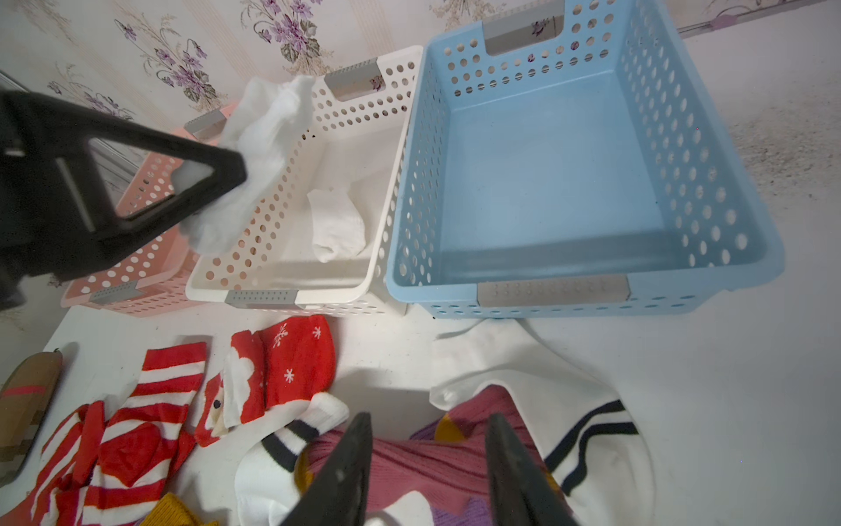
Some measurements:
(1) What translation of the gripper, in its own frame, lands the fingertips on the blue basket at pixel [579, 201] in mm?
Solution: right: 143mm, up: 12mm, forward: 207mm
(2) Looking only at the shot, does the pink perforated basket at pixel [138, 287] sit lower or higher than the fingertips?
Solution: higher
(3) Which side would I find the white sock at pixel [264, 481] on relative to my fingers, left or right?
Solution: left
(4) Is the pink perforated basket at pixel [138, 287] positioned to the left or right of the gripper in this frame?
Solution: left
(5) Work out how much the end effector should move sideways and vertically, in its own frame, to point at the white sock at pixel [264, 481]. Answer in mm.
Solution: left: 117mm, down: 142mm
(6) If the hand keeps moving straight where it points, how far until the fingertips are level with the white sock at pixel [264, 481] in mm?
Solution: 62mm
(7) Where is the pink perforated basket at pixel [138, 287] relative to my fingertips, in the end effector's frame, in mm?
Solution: left: 311mm, down: 78mm, forward: 208mm
